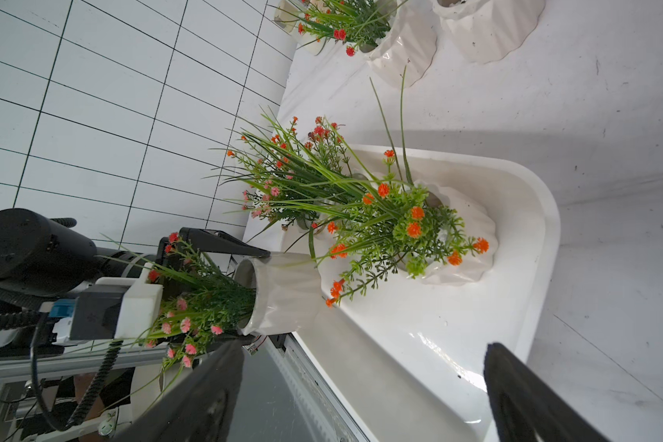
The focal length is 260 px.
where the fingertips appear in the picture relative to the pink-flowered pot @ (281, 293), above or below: Below.
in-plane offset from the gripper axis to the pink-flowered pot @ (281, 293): Left: 92 mm and down: 123 mm.
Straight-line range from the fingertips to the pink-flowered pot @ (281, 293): 221 mm.
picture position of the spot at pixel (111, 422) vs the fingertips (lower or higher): Lower.
